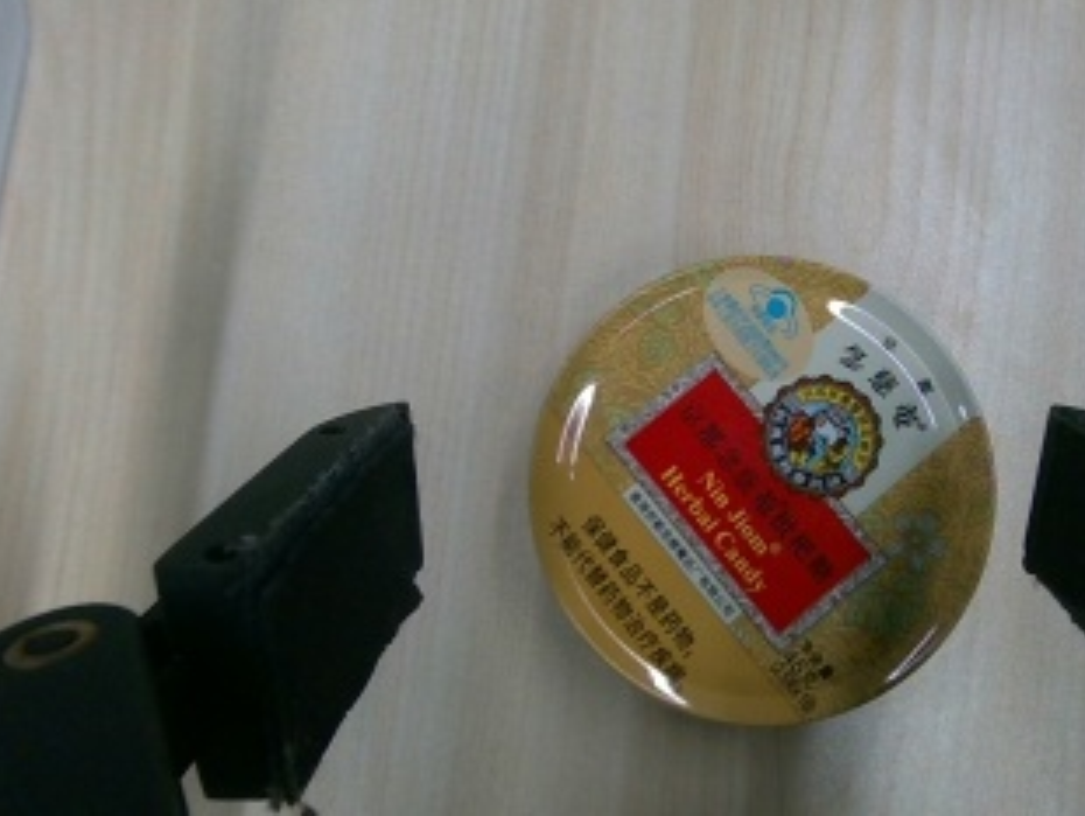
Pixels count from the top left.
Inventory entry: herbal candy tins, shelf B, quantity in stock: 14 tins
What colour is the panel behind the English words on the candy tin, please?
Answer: Bright red
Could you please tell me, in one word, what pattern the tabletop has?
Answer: Woodgrain
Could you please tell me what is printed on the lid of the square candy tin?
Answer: The candy tin is actually round, and its lid reads "Nin Jiom Herbal Candy" along with Chinese text.
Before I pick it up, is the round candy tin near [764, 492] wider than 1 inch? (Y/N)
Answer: Y
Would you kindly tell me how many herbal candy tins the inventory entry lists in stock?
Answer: The inventory entry lists 14 tins in stock.
